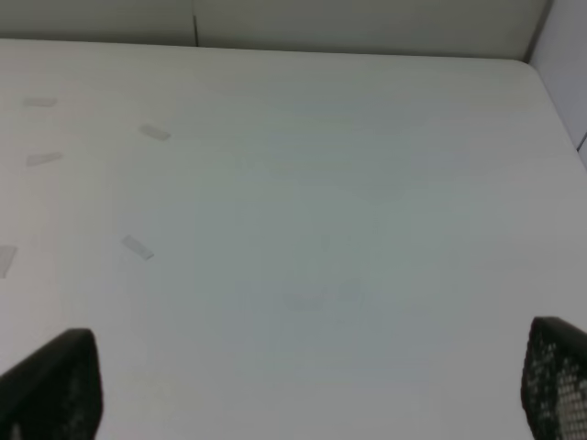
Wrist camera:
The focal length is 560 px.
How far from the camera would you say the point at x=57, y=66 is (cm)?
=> It's roughly 63 cm from the lens.
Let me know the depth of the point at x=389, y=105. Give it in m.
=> Looks like 0.63 m.
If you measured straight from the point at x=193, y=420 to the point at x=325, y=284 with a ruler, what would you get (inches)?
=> It's about 6 in.
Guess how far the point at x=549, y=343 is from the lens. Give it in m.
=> It's about 0.10 m away.
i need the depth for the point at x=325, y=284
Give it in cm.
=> 46 cm.
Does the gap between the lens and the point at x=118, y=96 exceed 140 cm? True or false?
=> false
